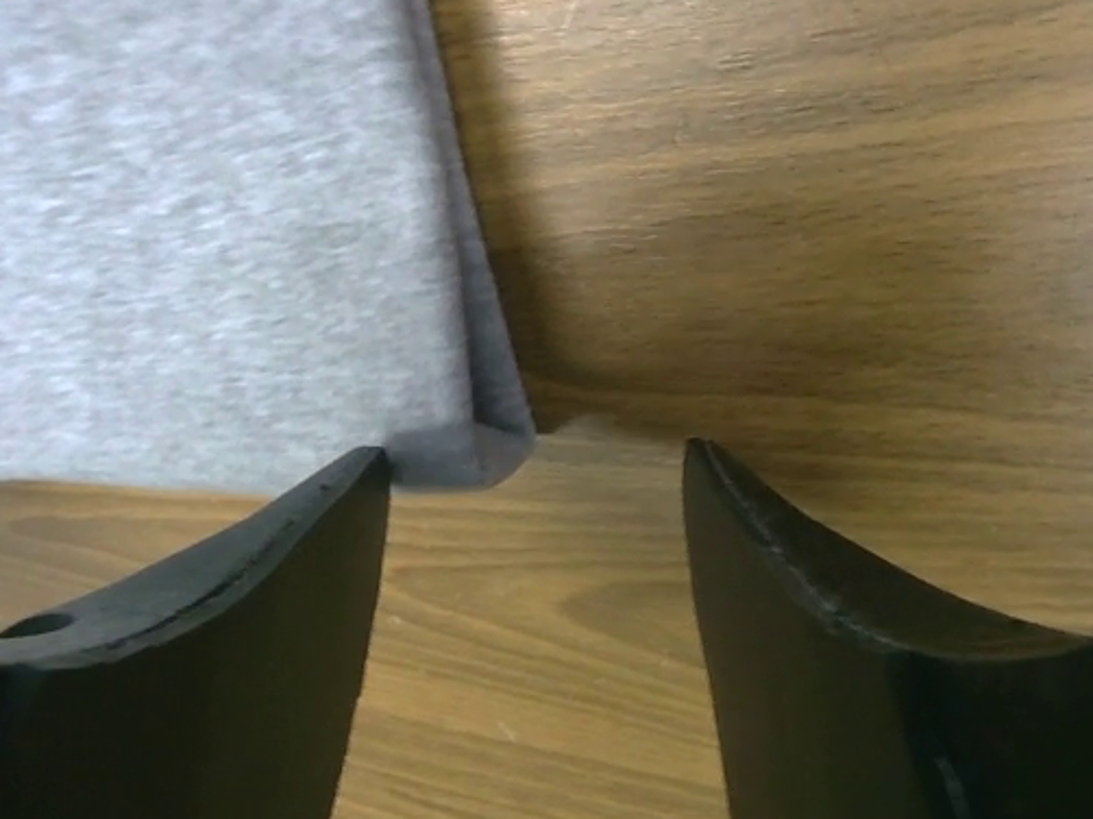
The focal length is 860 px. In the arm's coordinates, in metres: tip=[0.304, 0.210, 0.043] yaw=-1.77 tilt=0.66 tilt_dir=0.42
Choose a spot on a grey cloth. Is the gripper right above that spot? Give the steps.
Grey cloth: at (175, 242)
Going straight down, the gripper lands at: (571, 427)
Gap right in the picture ≈ -0.079 m
Gap up in the picture ≈ 0.032 m
Picture right, in the arm's axes = (cos(yaw), sin(yaw)) = (cos(-1.77), sin(-1.77)) = (-0.198, -0.980)
Picture up, in the arm's axes = (-sin(yaw), cos(yaw)) = (0.980, -0.198)
Move = gap right * picture right + gap up * picture up = -0.079 * (-0.198, -0.980) + 0.032 * (0.980, -0.198) = (0.047, 0.071) m
Goal = tip + move = (0.304, 0.210) + (0.047, 0.071) = (0.351, 0.281) m
Distance to move = sqrt(0.047^2 + 0.071^2) = 0.085 m
Lined up (within 0.02 m)? 0.085 >= 0.02, so no
